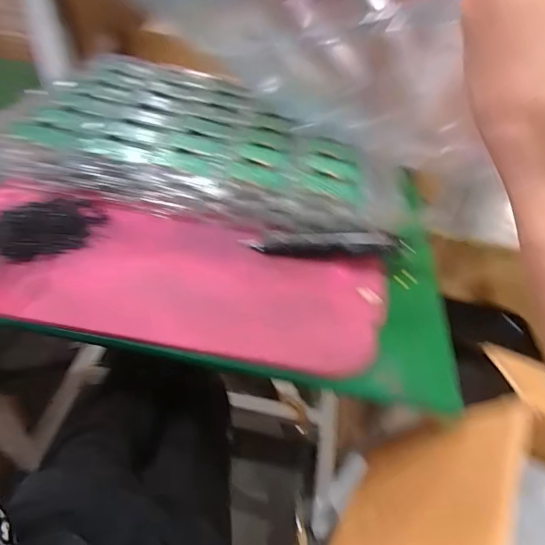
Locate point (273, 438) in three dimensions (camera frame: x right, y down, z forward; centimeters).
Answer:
(0.3, 48.4, 118.1)

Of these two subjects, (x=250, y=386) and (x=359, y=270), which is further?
(x=250, y=386)

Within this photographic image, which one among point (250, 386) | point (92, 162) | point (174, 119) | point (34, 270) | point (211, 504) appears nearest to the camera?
point (211, 504)

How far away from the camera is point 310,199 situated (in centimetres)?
61.4

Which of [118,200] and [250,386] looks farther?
[250,386]

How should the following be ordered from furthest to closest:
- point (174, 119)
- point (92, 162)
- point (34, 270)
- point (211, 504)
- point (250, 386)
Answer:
point (250, 386) → point (174, 119) → point (92, 162) → point (34, 270) → point (211, 504)

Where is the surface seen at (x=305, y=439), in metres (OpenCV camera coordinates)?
(0.095, 0.483, 1.174)

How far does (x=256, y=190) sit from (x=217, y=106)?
1.068ft

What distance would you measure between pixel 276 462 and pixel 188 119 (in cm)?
92.9

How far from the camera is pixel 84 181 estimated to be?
63.0 centimetres

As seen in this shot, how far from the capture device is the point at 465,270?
48.04 inches

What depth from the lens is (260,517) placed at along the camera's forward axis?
106.8 centimetres

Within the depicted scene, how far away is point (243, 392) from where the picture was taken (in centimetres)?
121.9

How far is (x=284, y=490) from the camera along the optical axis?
110.5 centimetres

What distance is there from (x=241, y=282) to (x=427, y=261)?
0.28 m

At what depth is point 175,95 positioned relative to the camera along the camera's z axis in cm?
83.6

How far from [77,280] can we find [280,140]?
429mm

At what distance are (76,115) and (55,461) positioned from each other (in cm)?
57.5

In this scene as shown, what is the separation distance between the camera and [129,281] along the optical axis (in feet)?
1.77

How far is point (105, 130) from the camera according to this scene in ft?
2.26

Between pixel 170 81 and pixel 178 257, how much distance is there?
52.3cm

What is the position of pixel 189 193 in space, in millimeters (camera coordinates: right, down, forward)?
(-127, -121, 620)

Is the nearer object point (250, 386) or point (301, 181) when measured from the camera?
point (301, 181)
